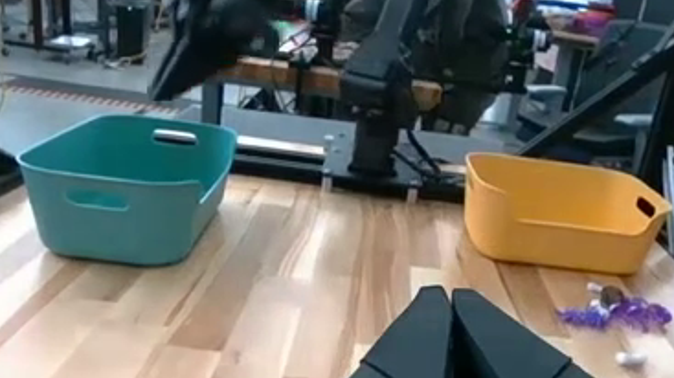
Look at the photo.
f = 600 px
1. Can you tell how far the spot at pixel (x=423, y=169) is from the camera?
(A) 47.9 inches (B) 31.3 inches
(B)
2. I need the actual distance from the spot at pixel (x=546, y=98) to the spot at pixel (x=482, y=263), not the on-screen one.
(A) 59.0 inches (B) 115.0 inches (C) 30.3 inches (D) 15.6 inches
(B)
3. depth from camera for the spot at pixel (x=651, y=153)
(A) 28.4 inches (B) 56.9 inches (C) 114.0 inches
(A)
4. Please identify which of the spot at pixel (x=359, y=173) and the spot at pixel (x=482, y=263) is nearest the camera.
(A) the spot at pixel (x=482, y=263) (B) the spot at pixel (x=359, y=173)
(A)
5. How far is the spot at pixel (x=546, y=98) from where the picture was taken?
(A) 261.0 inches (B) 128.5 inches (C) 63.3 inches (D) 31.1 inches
(B)
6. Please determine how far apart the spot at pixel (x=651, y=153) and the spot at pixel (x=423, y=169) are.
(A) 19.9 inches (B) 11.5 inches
(B)
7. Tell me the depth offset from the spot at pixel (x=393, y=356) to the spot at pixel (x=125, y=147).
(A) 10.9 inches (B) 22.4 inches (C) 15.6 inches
(B)
